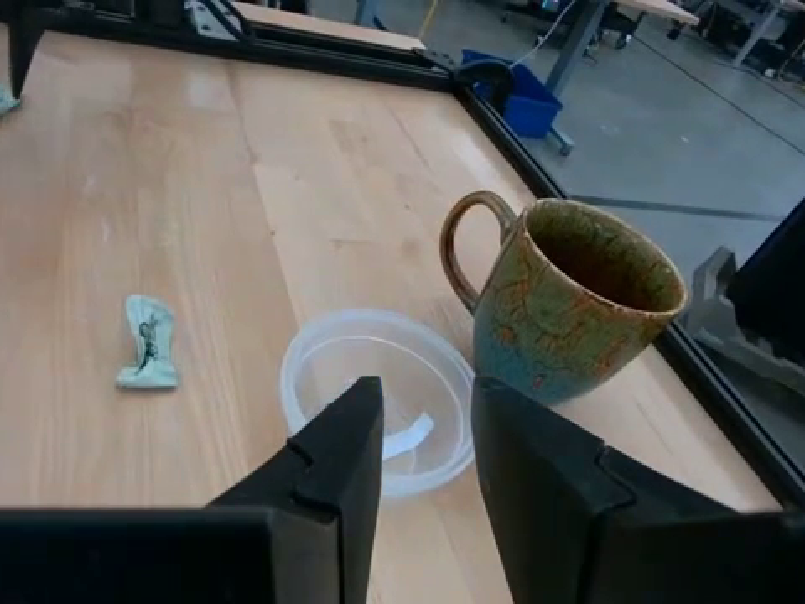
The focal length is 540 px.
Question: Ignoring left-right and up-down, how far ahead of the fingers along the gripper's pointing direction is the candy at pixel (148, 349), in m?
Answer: 0.173

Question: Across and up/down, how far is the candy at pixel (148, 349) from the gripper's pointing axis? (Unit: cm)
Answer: left by 13.6, down by 7.1

